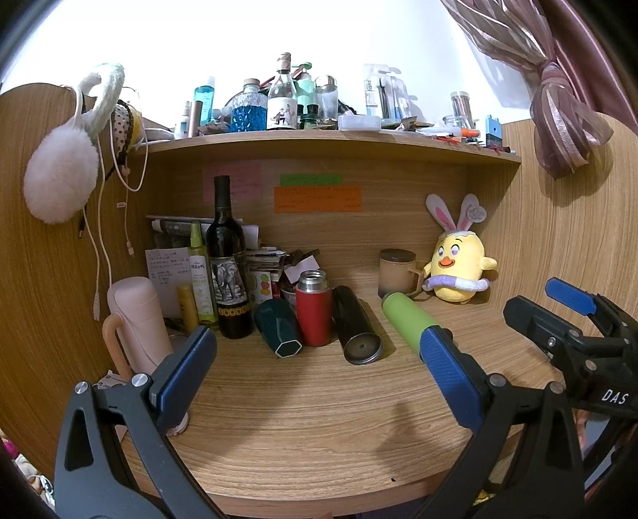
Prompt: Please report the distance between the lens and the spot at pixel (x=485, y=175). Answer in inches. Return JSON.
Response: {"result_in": 19.5}

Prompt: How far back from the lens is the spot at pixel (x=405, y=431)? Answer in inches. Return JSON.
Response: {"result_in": 8.8}

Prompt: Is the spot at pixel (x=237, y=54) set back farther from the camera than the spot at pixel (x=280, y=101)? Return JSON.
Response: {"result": true}

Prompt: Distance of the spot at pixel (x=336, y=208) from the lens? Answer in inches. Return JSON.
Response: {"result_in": 22.9}

